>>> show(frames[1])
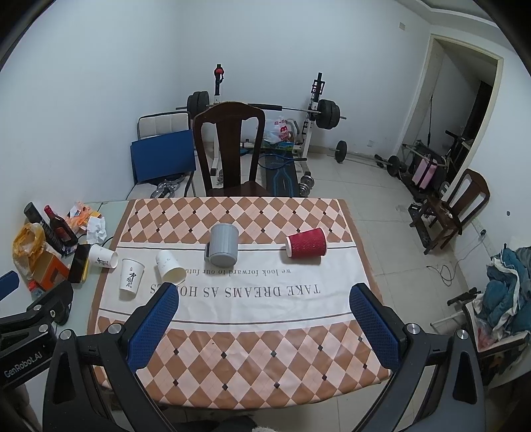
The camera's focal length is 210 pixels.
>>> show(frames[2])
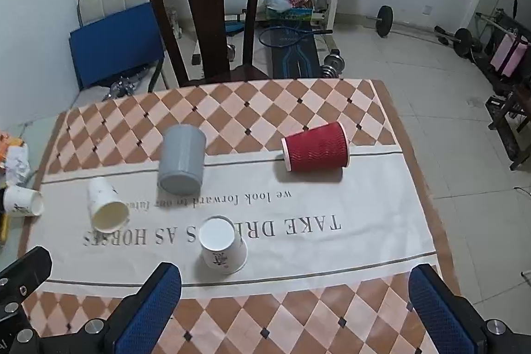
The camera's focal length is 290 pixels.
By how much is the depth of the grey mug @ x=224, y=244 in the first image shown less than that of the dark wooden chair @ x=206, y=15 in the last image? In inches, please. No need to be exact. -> 16 inches.
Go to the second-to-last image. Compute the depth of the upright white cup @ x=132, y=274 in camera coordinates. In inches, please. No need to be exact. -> About 19 inches.
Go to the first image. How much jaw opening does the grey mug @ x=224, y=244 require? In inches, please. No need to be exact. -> About 3 inches.
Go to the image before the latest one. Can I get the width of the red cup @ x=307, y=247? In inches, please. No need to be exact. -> About 3 inches.
